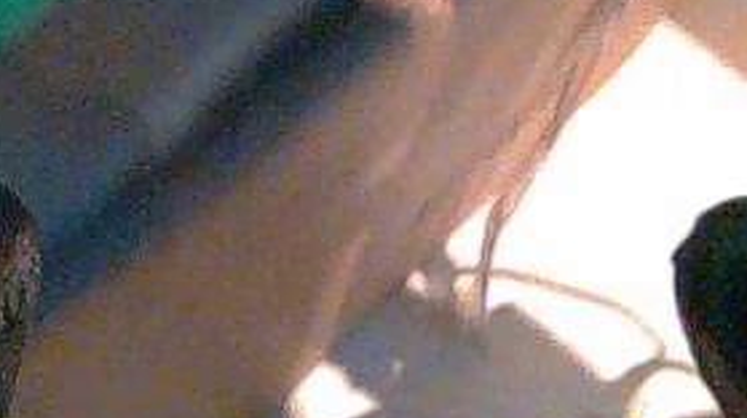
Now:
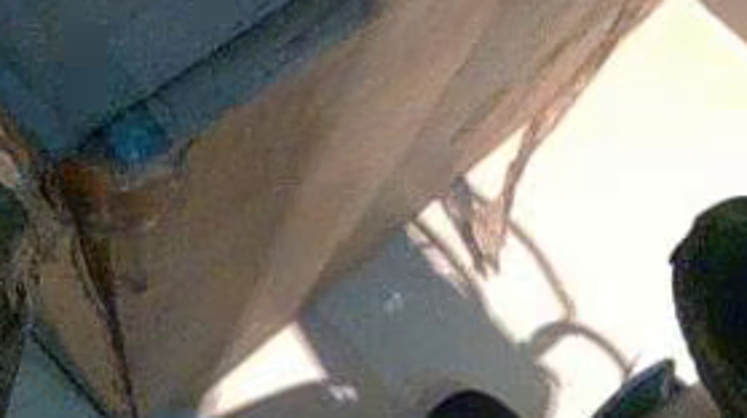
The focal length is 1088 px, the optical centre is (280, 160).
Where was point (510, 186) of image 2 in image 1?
[494, 244]
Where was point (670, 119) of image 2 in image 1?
[657, 159]
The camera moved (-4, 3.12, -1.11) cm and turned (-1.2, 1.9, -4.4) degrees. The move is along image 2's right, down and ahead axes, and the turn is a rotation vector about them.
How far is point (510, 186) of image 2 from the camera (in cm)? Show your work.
Same point in image 1: (494, 244)
Lens distortion: small
Without the rotation = (494, 244) rotated by (1.2, -1.9, 4.4) degrees = (450, 235)
Shift in x = 450 - 510 = -60 px
Pixels from centre = 450 - 280 = 170 px
Depth = (focal length × move right - pixels from centre × move ahead) / shift = (1088 × (-4) - 170 × (-1.11)) / (-60) = (-4352 - (-188.7)) / (-60) = -4163.3 / (-60) = 69.4 cm
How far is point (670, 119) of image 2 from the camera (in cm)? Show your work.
Same point in image 1: (657, 159)
Lens distortion: small
Without the rotation = (657, 159) rotated by (1.2, -1.9, 4.4) degrees = (617, 164)
Shift in x = 617 - 670 = -53 px
Pixels from centre = 617 - 280 = 337 px
Depth = (focal length × move right - pixels from centre × move ahead) / shift = (1088 × (-4) - 337 × (-1.11)) / (-53) = (-4352 - (-374.07)) / (-53) = -3977.93 / (-53) = 75.1 cm
